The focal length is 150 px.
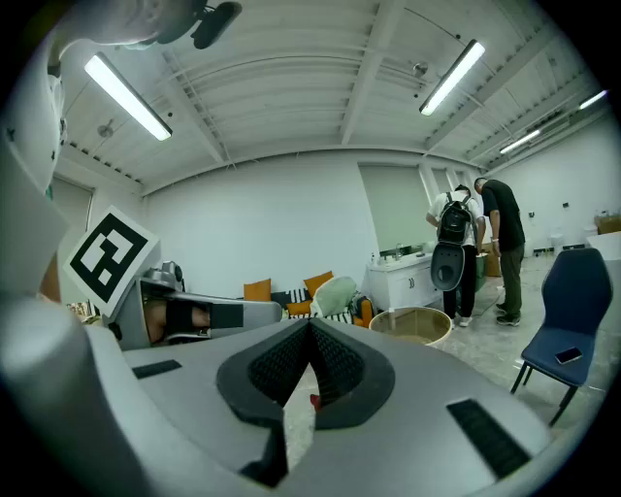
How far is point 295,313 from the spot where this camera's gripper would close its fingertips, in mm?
1699

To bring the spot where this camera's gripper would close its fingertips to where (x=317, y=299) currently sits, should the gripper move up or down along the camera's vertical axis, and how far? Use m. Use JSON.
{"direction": "down", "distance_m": 0.518}

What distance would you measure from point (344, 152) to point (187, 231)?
284.9 centimetres

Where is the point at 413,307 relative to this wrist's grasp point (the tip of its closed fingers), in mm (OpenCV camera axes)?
(924, 479, 981)

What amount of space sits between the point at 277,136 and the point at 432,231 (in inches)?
127.78

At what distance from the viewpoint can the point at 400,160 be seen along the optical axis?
2.380 meters

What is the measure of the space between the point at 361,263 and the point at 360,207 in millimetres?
849

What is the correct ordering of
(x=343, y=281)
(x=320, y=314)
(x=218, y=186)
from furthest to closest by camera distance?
(x=218, y=186) → (x=343, y=281) → (x=320, y=314)

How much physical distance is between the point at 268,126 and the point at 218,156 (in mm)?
840

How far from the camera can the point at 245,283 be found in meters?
1.855

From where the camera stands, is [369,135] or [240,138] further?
[369,135]

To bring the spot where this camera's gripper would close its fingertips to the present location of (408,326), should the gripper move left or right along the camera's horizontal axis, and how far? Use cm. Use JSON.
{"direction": "right", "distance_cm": 89.9}

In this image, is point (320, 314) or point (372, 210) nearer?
point (320, 314)

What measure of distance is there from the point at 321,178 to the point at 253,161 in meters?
1.120

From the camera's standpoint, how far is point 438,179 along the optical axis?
2488 mm

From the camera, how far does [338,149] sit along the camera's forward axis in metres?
2.194

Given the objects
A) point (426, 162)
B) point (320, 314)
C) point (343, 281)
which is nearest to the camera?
point (320, 314)

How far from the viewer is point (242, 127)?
5.018 feet

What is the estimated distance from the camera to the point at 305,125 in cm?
174.8

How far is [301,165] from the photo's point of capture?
2.094 meters

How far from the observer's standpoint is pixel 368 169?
7.811 feet

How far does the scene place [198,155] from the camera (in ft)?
5.677

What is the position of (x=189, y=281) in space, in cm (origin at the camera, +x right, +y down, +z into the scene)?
(-180.7, 51.3, 177.6)

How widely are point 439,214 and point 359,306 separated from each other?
4.320 feet

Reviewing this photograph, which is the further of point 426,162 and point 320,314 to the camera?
point 426,162

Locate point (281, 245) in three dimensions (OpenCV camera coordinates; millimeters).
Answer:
(-393, -34, 1944)

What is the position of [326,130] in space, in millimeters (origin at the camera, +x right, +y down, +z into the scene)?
(242, -1818, 1900)
